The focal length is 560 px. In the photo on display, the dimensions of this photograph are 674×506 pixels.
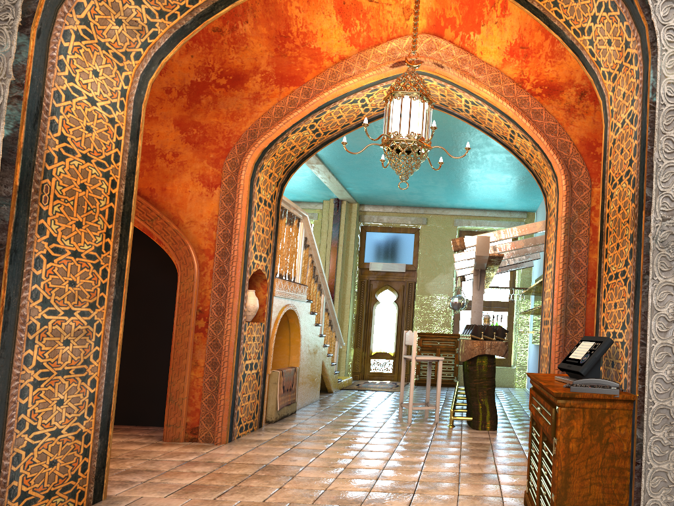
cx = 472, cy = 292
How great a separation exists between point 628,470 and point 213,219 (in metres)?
5.35

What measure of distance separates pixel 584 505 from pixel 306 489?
8.29 feet

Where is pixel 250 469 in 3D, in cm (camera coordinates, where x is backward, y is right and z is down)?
(-518, -202, 163)

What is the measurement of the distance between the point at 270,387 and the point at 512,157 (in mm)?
5491

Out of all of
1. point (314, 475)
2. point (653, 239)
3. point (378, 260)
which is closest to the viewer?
point (653, 239)

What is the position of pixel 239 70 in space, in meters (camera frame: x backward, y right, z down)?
(-6.49, -2.74, -2.57)

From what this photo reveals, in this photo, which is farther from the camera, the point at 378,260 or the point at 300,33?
the point at 378,260

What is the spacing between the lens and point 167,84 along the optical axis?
255 inches

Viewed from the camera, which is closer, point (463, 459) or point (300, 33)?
point (463, 459)

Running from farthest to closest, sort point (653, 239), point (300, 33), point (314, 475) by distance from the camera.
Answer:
point (300, 33) → point (314, 475) → point (653, 239)

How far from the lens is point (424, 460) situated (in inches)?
231

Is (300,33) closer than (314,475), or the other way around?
(314,475)

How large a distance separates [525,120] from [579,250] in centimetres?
161

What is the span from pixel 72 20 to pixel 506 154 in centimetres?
700

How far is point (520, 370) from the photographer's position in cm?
1403

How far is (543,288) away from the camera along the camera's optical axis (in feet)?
24.2

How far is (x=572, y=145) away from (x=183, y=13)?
4042 millimetres

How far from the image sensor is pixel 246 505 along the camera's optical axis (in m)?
4.15

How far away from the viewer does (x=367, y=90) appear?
672 cm

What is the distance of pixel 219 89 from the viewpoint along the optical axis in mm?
6477

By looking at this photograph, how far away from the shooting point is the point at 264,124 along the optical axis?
6.44m

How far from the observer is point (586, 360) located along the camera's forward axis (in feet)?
11.8

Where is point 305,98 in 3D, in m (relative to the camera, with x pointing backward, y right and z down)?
(-6.46, -1.96, -2.24)
